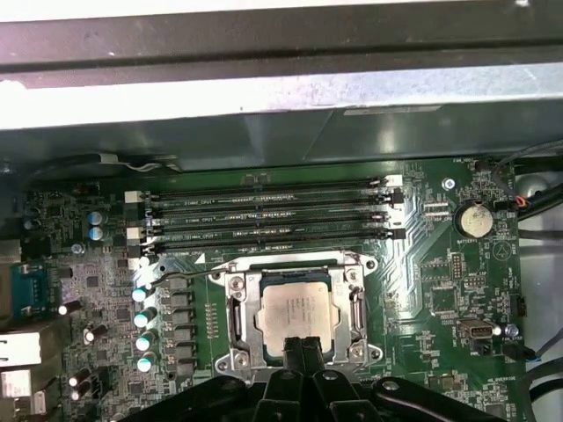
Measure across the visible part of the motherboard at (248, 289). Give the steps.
Physical span ≈ 30.4 cm
Endpoints: (25, 290), (520, 289)
Apparent span = √((520 - 25)² + (290 - 289)²) = 495 px
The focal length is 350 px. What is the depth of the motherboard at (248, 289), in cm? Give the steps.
Depth = focal length × physical span / apparent span = 350 × 30.4 / 495 = 21.5 cm
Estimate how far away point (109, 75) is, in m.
0.062
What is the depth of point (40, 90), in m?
0.062
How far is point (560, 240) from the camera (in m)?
0.236
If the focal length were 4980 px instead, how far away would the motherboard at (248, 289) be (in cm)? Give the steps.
Depth = focal length × physical span / apparent span = 4980 × 30.4 / 495 = 305.8 cm
